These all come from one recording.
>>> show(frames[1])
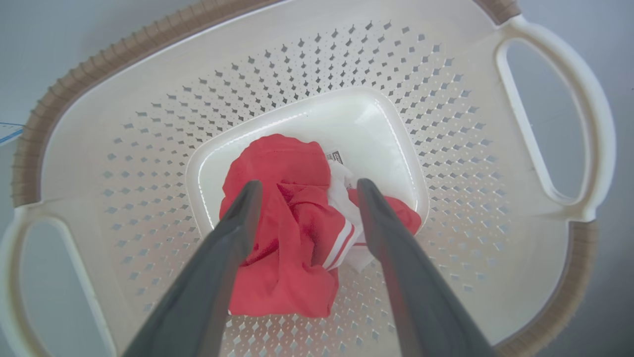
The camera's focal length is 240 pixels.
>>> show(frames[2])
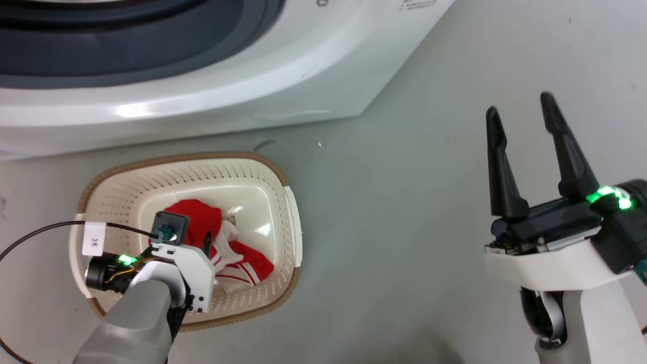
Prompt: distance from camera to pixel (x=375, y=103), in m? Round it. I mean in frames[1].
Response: Somewhere near 0.28 m.

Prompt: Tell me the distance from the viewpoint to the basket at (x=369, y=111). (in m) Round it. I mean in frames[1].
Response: About 0.29 m from the camera.

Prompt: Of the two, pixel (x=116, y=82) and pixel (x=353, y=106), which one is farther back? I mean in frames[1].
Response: That's pixel (x=353, y=106).

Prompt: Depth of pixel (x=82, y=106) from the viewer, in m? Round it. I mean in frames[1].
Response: Pixel (x=82, y=106) sits about 0.14 m away.

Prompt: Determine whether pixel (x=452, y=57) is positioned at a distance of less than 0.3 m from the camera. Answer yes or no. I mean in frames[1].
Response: Yes

